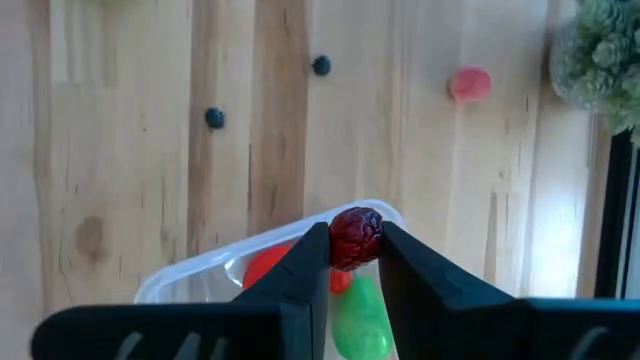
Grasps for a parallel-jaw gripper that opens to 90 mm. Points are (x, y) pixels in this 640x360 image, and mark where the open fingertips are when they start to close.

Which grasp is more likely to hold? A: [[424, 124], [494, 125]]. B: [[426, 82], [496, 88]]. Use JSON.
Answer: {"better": "B", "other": "misses"}

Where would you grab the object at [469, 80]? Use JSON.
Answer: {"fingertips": [[455, 58], [468, 114]]}

